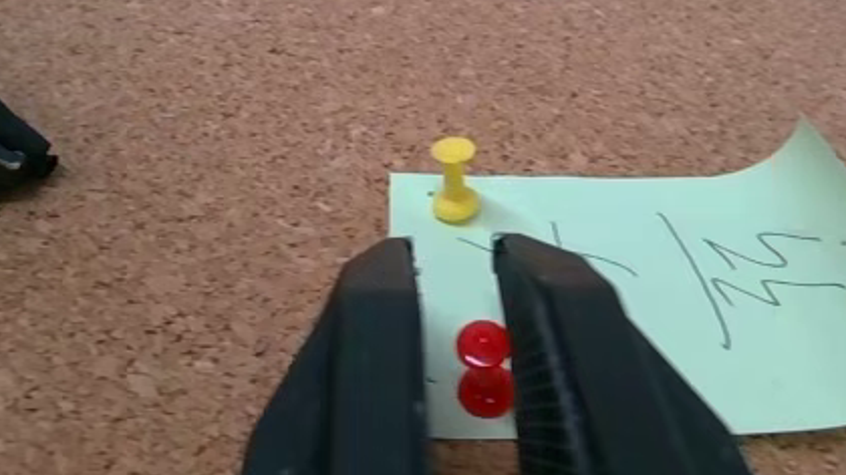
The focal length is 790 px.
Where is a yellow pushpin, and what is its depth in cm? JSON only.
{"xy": [454, 151], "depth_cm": 12.4}
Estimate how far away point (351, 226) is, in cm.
12.7
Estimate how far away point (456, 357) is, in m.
0.107
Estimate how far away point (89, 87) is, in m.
0.153
